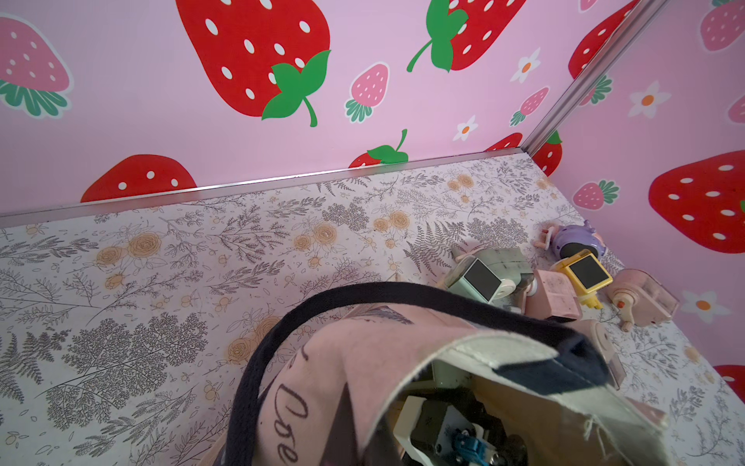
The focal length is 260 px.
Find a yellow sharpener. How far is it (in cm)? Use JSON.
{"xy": [588, 275], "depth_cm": 42.1}
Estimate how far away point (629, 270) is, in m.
0.502
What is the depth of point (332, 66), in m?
0.366
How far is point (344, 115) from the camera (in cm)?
43.1
